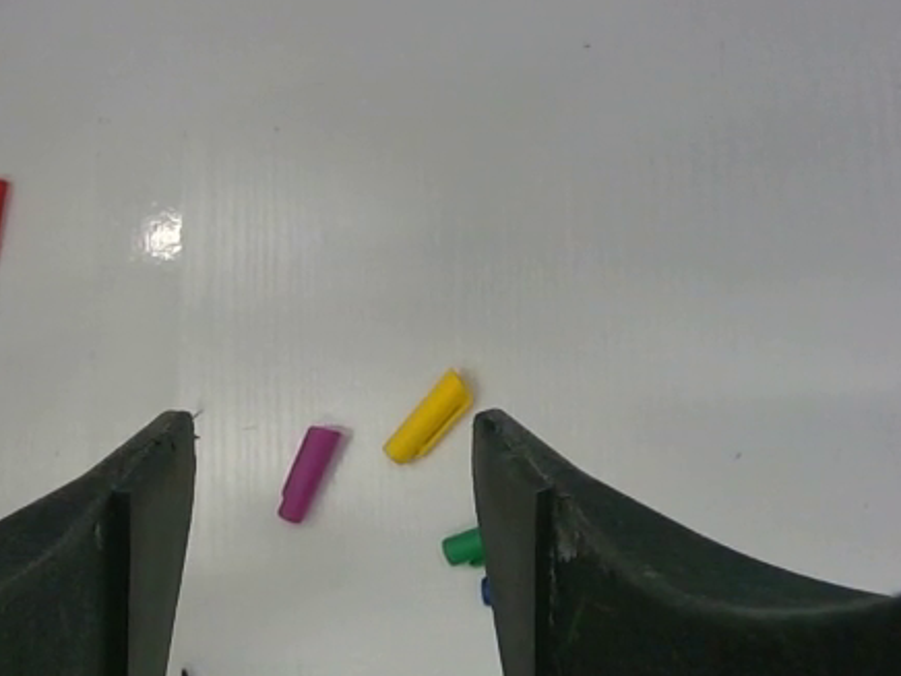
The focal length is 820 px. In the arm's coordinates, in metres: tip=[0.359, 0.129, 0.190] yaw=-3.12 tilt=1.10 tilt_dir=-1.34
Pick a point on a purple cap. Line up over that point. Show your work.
Purple cap: at (315, 474)
Where the gripper would land: (508, 450)
Offset right in the image ≈ -0.077 m
Offset up in the image ≈ -0.008 m
Image right, in the arm's axes = (cos(yaw), sin(yaw)) = (cos(-3.12), sin(-3.12)) = (-1.000, -0.022)
Image up, in the arm's axes = (-sin(yaw), cos(yaw)) = (0.022, -1.000)
Move = offset right × image right + offset up × image up = -0.077 × (-1.000, -0.022) + (-0.008) × (0.022, -1.000) = (0.077, 0.010) m
Target = tip + move = (0.359, 0.129) + (0.077, 0.010) = (0.436, 0.139) m
Distance to move = √(0.077² + 0.010²) = 0.078 m
Lined up already (within 0.02 m)? 0.078 ≥ 0.02, so no
